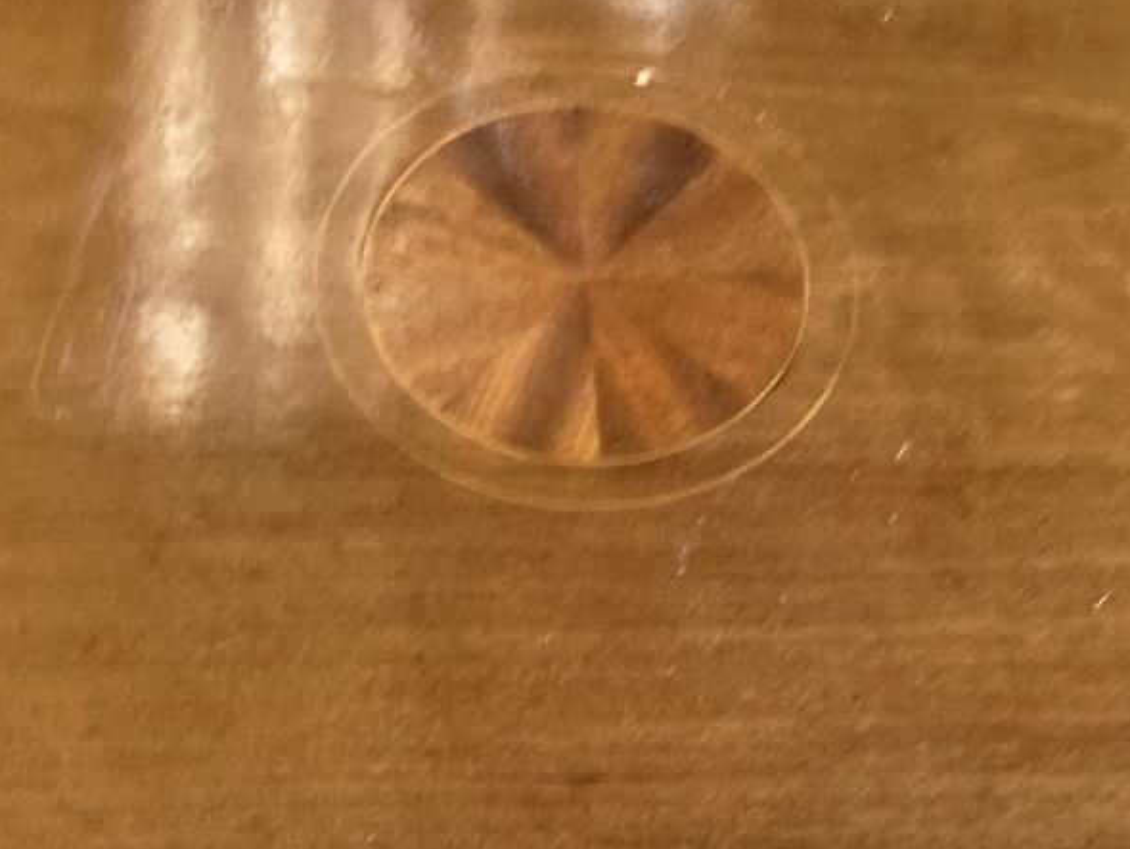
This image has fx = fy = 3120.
Next, the distance between point [1040, 192] and the inlaid oval fan medallion seen at [583, 284]. Spell it out.
Fourteen centimetres.
Could you work out the distance between point [278, 683] and point [826, 414]? Spell it out.
Eighteen centimetres.
Find the depth of point [188, 669]. Spell it out.
Eighty-seven centimetres.
